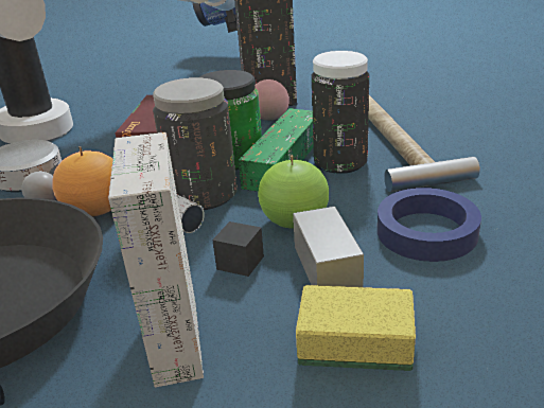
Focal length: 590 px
the point at (275, 20) depth from viewpoint:
34.5 inches
range to the ball at (38, 185):
27.1 inches
the can at (20, 162) depth from viewpoint:
29.0 inches
estimated depth of the point at (207, 180):
25.8 inches
